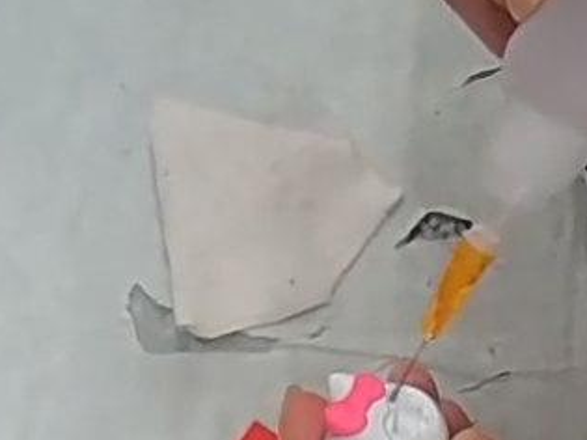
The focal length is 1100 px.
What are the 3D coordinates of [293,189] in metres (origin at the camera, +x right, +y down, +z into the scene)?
(0.000, -0.009, 0.305)

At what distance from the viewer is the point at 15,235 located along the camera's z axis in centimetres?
31.4

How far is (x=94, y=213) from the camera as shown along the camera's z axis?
316 millimetres

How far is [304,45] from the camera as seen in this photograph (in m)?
0.339

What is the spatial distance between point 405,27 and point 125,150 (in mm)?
94

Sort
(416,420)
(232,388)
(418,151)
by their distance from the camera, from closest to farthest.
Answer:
1. (416,420)
2. (232,388)
3. (418,151)

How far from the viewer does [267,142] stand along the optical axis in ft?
1.031

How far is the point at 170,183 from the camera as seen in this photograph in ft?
1.013

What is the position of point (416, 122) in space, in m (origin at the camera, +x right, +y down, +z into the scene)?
(0.037, -0.029, 0.324)

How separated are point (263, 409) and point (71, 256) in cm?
7.1

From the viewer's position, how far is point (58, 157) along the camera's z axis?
32.4 cm

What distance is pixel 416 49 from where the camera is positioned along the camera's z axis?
335 mm

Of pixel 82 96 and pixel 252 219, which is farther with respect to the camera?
pixel 82 96

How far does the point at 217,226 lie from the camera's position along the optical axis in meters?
0.303

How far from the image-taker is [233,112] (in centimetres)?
32.3

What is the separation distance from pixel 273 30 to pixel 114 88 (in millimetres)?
52

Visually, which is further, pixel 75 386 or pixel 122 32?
pixel 122 32

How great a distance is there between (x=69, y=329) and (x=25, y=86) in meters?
0.082

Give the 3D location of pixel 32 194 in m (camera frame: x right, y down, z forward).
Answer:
(-0.074, -0.007, 0.319)

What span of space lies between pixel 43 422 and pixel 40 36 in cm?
12.4

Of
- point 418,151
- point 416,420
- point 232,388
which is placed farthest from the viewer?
point 418,151

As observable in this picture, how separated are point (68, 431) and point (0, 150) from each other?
0.088 m

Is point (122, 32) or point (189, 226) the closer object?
point (189, 226)
